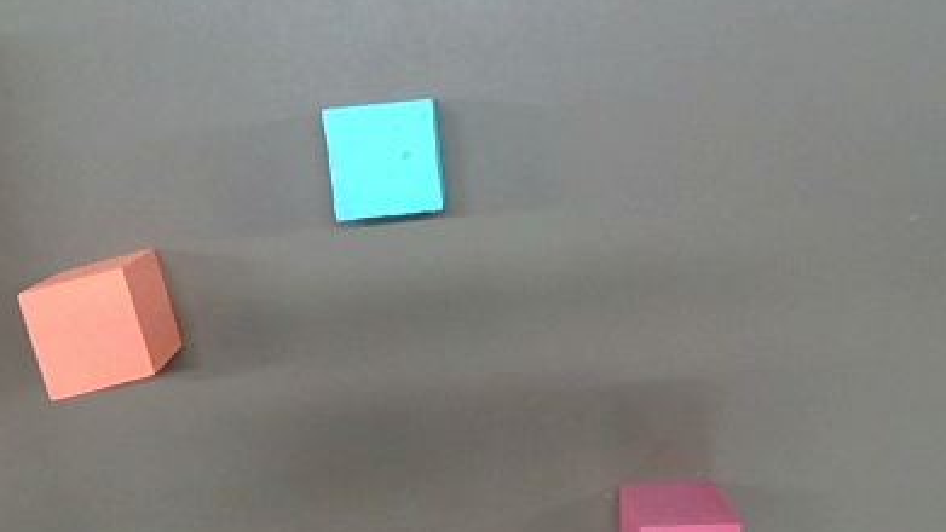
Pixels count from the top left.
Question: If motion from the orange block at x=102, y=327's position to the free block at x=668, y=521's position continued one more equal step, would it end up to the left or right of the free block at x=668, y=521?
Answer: right

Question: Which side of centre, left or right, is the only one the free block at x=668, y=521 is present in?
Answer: right

